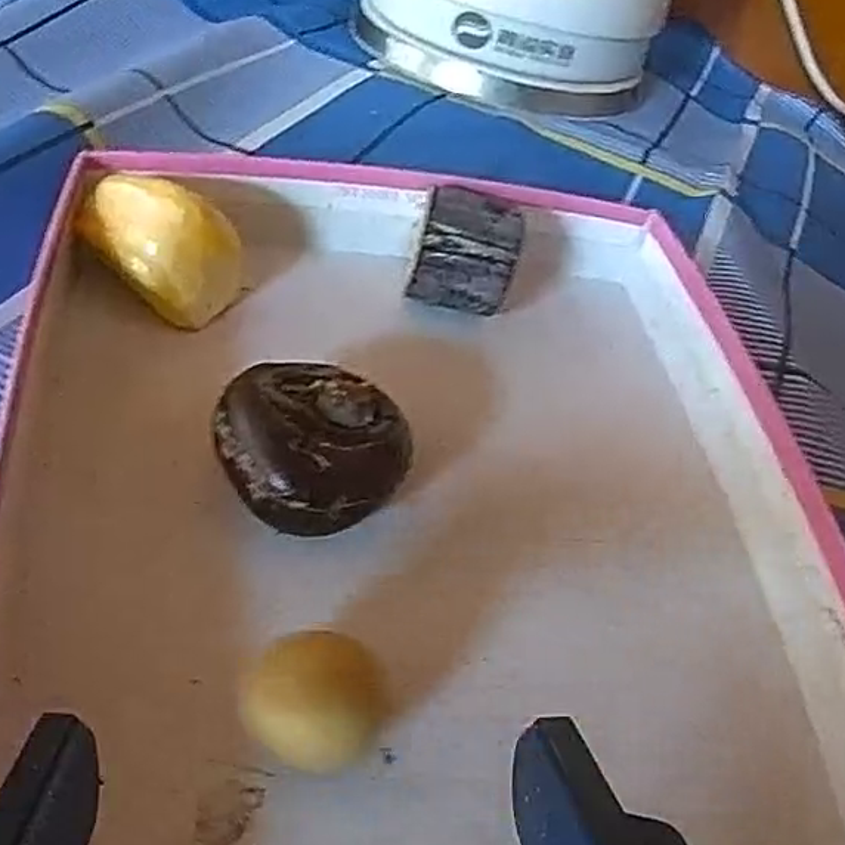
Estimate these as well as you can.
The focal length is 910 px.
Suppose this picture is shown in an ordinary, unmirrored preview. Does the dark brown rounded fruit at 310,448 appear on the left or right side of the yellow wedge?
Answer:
Right
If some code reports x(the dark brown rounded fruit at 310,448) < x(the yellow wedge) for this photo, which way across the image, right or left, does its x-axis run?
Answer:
Left
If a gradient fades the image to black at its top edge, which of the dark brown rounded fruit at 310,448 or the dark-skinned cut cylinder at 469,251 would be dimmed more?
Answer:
The dark-skinned cut cylinder
